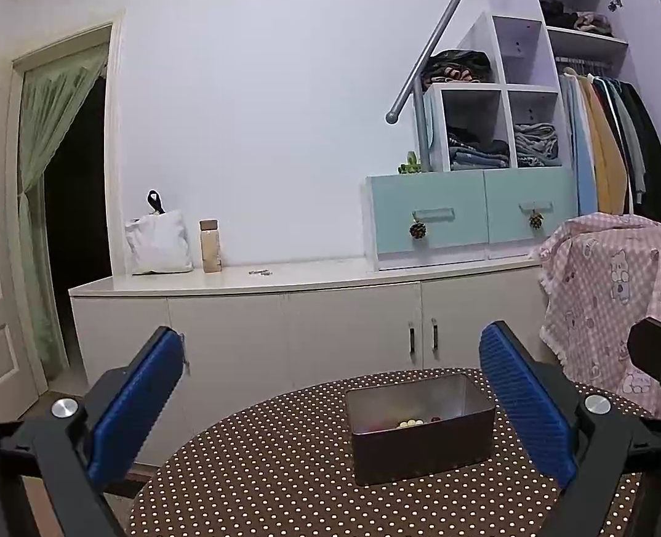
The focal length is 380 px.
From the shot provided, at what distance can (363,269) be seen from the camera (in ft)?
3.982

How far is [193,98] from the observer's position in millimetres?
1405

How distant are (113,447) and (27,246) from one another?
7.739 feet

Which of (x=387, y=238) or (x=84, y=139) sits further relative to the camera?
(x=84, y=139)

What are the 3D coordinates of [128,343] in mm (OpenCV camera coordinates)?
(-639, 256, 1088)

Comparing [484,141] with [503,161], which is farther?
[484,141]

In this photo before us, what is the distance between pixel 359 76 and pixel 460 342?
106.7 centimetres

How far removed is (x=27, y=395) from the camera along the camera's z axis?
61.04 inches

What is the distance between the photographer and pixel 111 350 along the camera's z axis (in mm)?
1093

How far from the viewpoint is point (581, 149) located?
41.18 inches

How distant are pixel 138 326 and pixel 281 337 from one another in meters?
0.457

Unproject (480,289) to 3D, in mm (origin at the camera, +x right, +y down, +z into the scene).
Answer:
(436, 70, 1060)

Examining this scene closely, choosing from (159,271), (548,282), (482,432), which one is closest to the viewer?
(482,432)

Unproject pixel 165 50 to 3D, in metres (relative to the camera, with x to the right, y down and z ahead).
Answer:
(-0.740, -0.939, 1.377)

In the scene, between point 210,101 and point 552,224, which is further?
point 210,101

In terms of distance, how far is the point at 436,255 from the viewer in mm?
1150

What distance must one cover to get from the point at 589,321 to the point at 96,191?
2304 mm

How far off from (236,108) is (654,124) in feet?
5.625

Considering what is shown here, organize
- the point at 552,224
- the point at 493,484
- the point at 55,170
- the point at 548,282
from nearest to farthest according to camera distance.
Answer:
the point at 493,484
the point at 548,282
the point at 552,224
the point at 55,170

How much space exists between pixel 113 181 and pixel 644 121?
2.200 m

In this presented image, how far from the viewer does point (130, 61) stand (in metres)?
1.387

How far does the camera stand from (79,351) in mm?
2035

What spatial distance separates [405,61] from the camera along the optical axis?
4.507 feet
